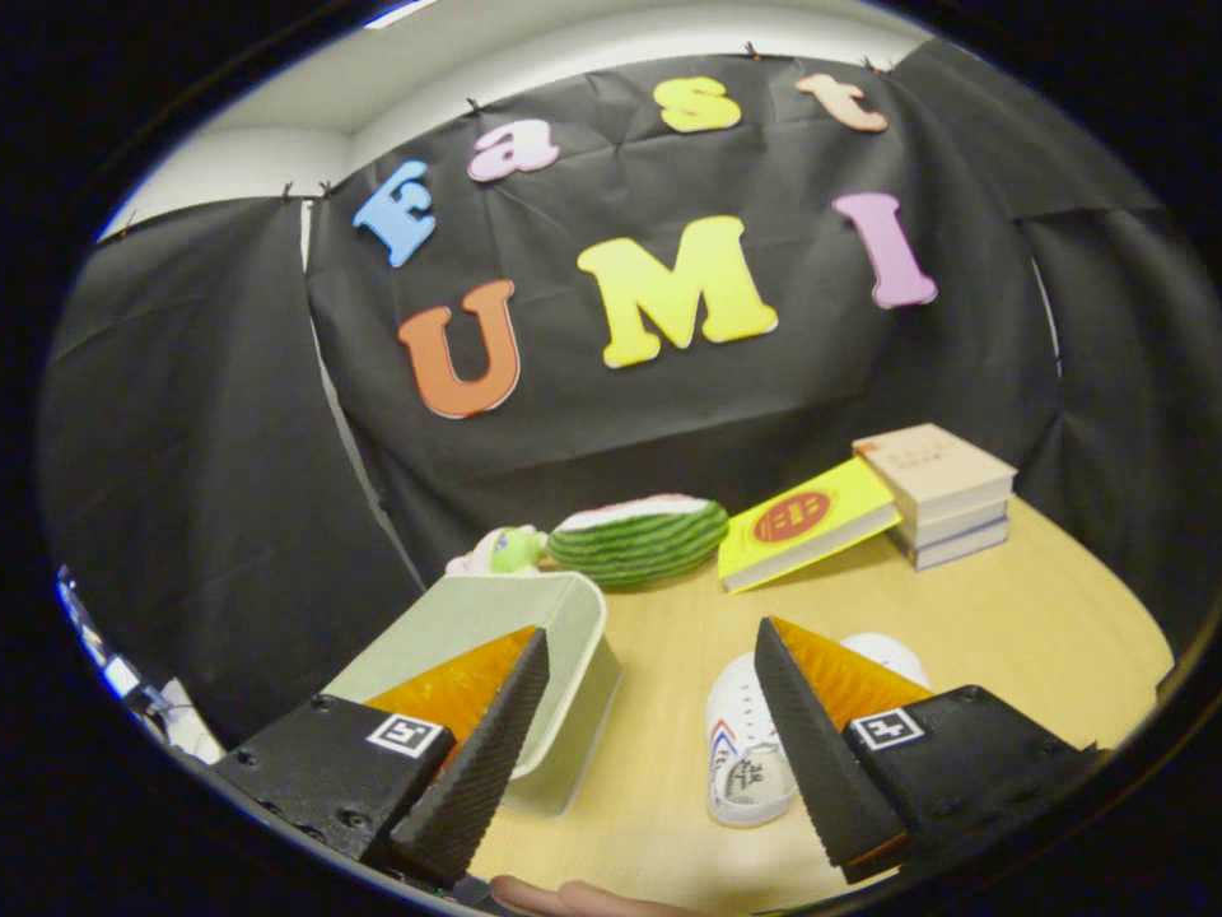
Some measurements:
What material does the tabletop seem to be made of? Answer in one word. Wood
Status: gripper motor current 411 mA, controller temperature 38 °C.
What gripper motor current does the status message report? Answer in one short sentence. The gripper motor current is 411 mA.
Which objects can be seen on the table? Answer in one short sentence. There are white shoes, a pale green bin, a watermelon-shaped plush, a small pink and green toy, and some books.
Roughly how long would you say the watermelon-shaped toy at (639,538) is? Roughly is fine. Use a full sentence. From one end to the other, the watermelon-shaped toy at (639,538) is roughly 29 cm.
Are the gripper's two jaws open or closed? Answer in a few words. Open, with a gap between.
